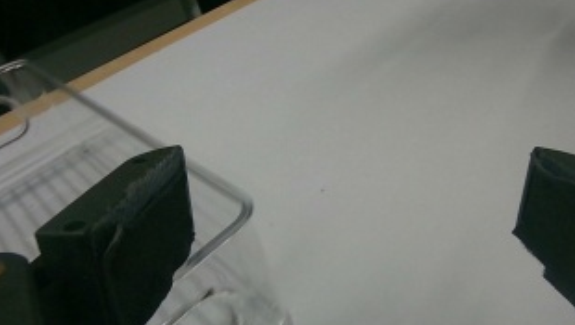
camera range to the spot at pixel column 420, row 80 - 30.5 centimeters
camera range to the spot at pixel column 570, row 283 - 7.4 centimeters
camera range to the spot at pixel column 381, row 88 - 31.0 centimeters
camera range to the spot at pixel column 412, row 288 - 17.3 centimeters
